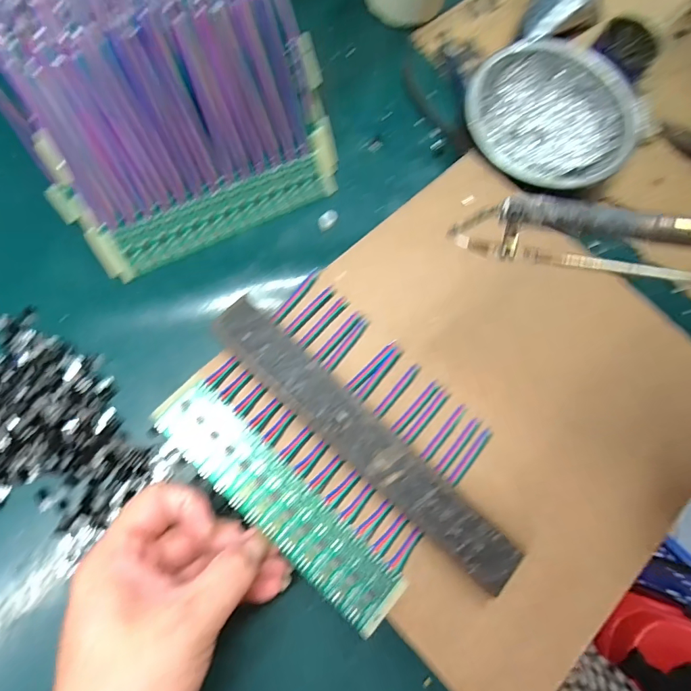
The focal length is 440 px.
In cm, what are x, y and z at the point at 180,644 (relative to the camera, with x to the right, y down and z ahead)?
(-6.7, 12.2, 17.8)

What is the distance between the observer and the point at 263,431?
0.812 ft

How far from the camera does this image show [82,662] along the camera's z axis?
0.173m

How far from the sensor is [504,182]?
0.314m

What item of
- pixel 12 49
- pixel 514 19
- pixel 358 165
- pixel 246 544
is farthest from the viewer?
pixel 514 19

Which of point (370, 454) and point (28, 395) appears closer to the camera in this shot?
point (370, 454)

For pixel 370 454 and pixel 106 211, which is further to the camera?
pixel 106 211

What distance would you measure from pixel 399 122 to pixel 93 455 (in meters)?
0.333

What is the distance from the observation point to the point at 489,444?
0.261 m

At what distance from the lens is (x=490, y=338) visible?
27.3 centimetres

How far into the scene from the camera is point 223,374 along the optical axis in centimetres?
25.3

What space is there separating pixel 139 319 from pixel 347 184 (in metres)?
0.183

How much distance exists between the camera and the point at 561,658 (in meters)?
0.233

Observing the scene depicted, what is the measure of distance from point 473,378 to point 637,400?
98 millimetres

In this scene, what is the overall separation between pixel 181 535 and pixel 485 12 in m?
0.483

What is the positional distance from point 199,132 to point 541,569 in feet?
1.115

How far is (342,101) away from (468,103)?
10.2 centimetres

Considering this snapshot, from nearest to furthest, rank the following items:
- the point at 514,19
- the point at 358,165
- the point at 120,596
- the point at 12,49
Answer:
the point at 120,596
the point at 12,49
the point at 358,165
the point at 514,19

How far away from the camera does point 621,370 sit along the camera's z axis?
264 millimetres

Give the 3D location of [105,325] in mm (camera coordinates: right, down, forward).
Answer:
(-161, -13, 292)

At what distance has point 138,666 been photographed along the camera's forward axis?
0.168 metres

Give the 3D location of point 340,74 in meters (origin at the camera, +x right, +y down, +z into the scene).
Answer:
(-0.004, -0.230, 0.369)

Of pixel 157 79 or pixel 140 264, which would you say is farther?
pixel 140 264
